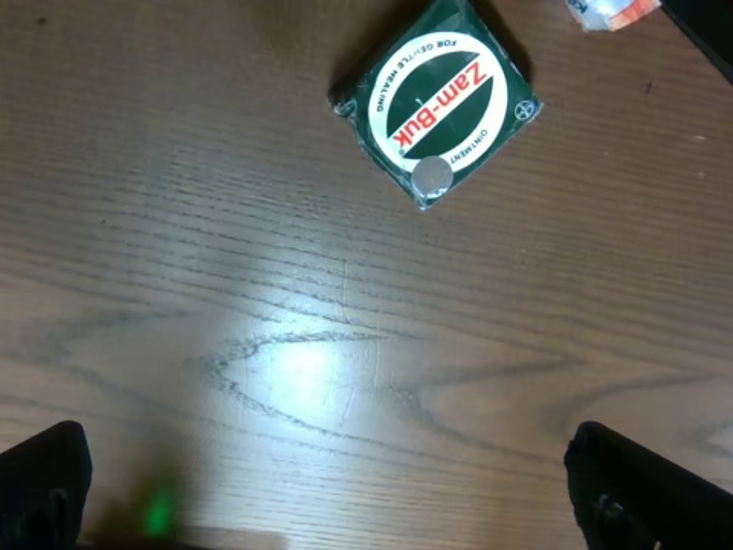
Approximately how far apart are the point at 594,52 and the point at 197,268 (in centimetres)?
20.7

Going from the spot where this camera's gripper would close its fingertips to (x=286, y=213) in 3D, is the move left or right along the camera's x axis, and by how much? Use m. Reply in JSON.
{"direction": "left", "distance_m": 0.030}

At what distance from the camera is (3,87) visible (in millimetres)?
199

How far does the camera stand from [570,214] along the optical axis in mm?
255

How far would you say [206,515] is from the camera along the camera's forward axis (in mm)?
319

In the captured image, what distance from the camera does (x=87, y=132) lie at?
0.691 ft

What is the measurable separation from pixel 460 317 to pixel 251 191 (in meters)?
0.129

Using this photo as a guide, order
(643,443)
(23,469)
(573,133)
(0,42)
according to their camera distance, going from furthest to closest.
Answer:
(643,443) > (573,133) > (0,42) > (23,469)

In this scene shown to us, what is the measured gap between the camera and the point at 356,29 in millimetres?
207

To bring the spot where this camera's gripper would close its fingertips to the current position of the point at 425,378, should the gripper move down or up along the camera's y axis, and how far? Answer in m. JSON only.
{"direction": "down", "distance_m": 0.025}

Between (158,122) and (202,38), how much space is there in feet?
0.134

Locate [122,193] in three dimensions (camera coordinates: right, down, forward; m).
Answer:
(-0.115, -0.038, 0.224)

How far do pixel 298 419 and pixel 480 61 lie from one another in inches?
8.31

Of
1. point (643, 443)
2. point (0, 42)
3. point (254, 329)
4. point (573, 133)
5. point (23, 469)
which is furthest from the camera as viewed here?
point (643, 443)

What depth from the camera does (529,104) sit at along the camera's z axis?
205 mm

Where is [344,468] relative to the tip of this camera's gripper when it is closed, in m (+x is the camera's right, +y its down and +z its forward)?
(-0.005, 0.088, 0.217)

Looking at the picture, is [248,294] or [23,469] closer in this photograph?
[23,469]

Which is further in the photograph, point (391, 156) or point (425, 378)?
point (425, 378)

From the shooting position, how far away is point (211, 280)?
248 millimetres

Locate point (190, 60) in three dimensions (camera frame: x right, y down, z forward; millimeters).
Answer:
(-75, -91, 204)

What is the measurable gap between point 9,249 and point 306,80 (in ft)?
0.546

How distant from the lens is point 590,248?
0.264 metres

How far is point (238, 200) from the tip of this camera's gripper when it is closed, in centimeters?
16.2

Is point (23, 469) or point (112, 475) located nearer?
point (23, 469)

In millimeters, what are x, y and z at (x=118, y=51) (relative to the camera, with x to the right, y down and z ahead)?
(-104, -94, 199)

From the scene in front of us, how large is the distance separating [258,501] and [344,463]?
0.064 metres

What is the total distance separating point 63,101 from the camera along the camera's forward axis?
204 mm
